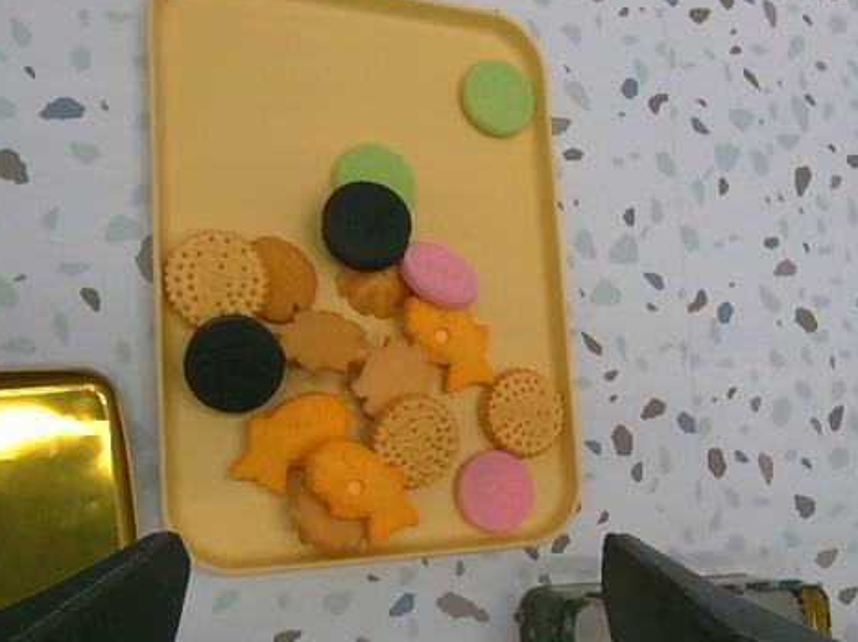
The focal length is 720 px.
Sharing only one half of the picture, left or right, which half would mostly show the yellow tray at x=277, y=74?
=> left
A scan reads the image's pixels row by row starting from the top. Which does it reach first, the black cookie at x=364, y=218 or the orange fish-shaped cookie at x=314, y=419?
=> the black cookie
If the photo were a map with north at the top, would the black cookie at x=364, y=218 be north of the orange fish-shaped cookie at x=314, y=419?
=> yes
